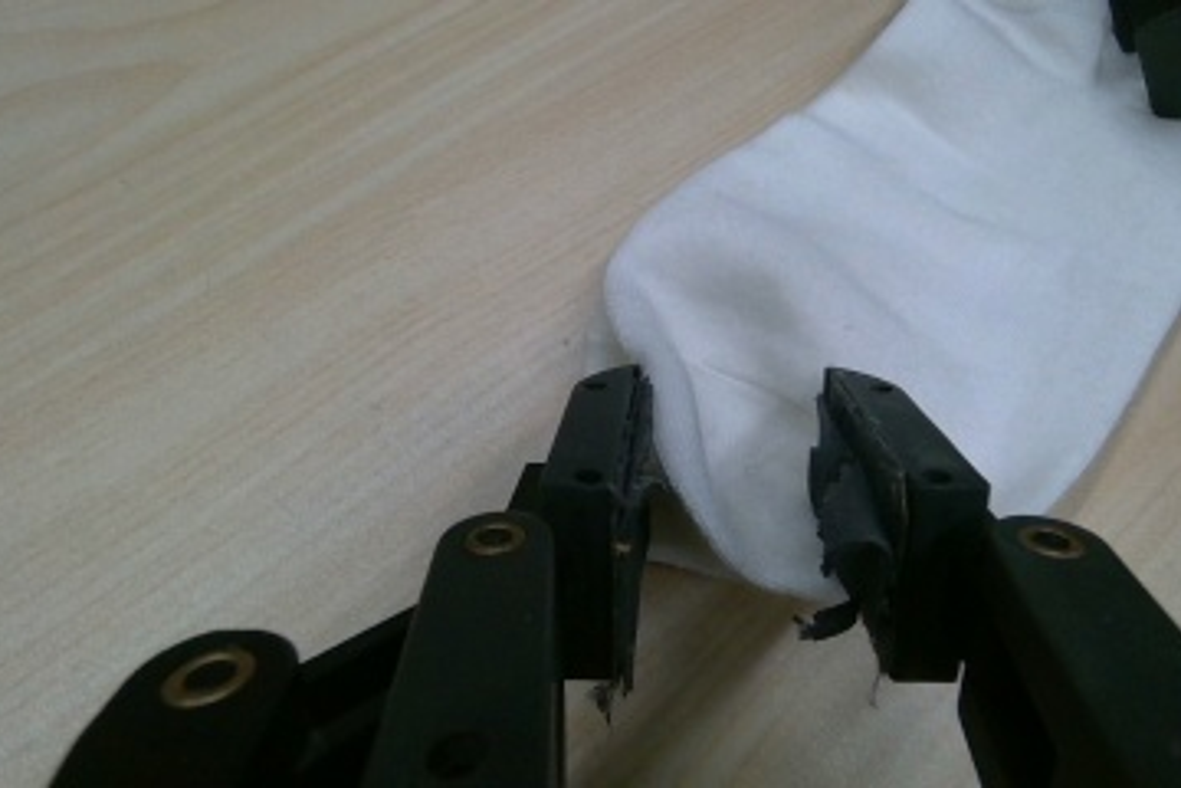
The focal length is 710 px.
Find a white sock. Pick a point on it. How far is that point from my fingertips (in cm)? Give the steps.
Where the fingertips would meet: at (733, 441), depth ≈ 11.4 cm
White sock: at (949, 238), depth ≈ 13.1 cm
Forward = object depth − fingertip depth = 13.1 − 11.4 = 1.7 cm
Right of the fingertips ≈ 4.1 cm
Down from the fingertips ≈ -3.6 cm
Straight-line distance = √(forward² + right² + down²) = √(1.7² + 4.1² + (-3.6)²) = 5.7 cm
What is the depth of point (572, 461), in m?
0.075
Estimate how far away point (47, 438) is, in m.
0.106
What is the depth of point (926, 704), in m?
0.104
